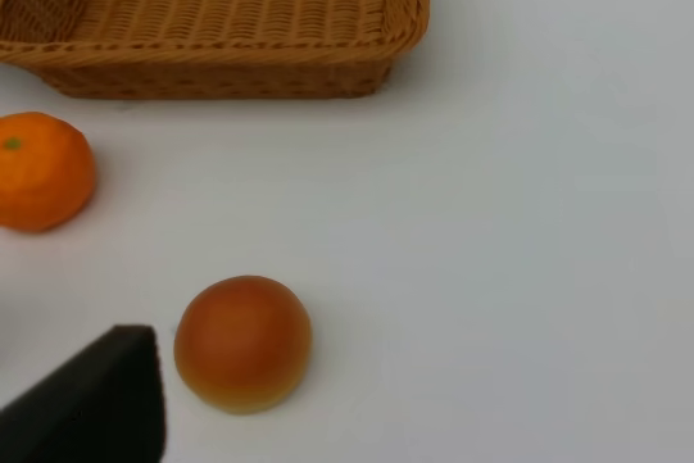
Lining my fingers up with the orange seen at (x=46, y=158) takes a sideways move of 21 centimetres left.
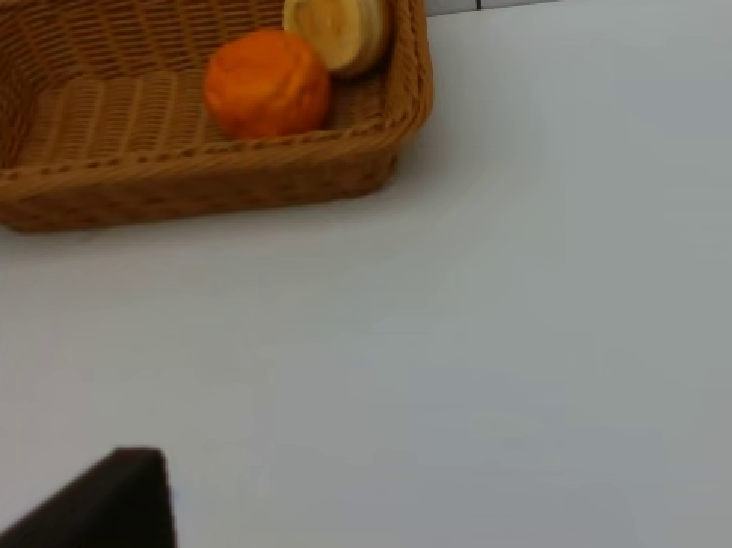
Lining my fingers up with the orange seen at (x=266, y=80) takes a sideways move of 12 centimetres left.
